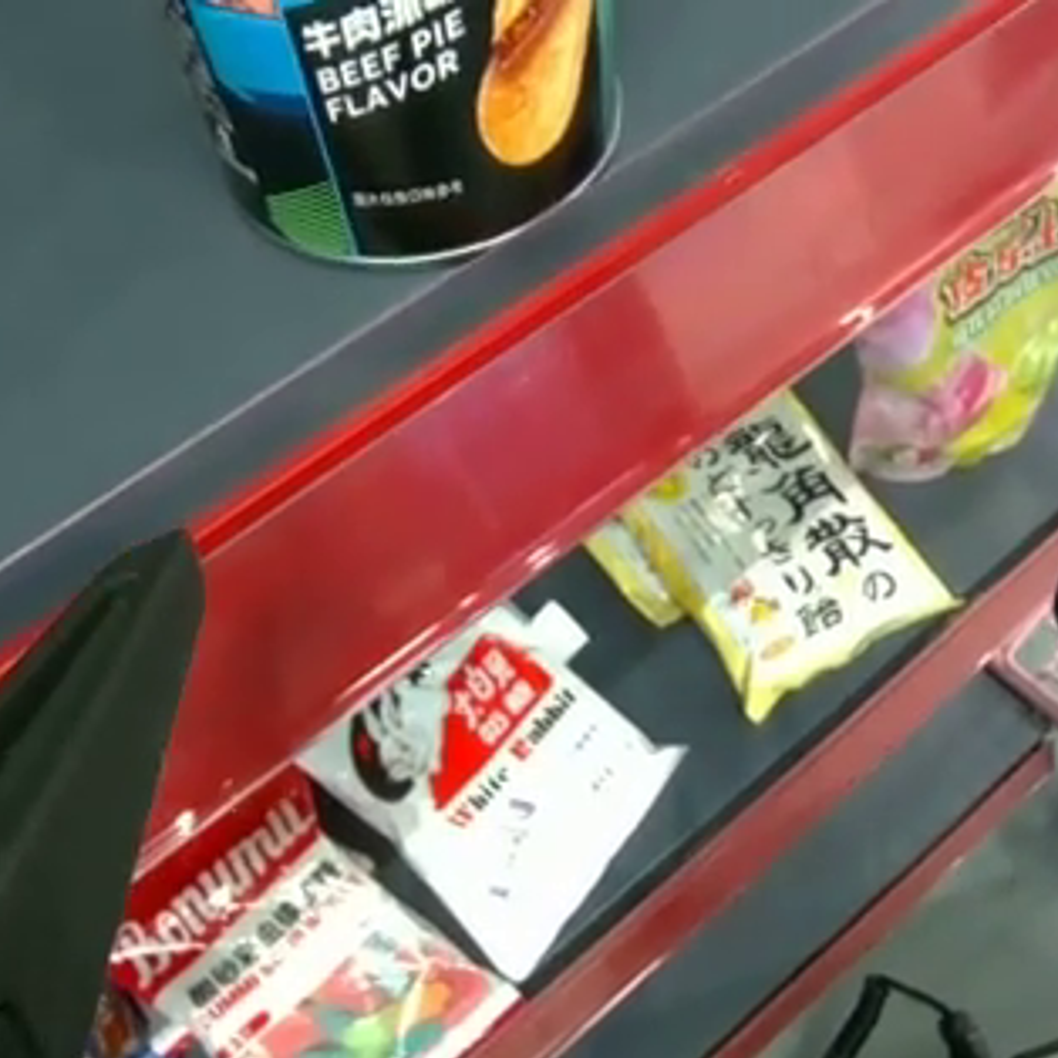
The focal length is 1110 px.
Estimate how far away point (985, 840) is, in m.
1.035
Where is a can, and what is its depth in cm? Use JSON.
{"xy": [409, 112], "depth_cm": 14.5}
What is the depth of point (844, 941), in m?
0.937
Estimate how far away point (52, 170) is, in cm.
18.7
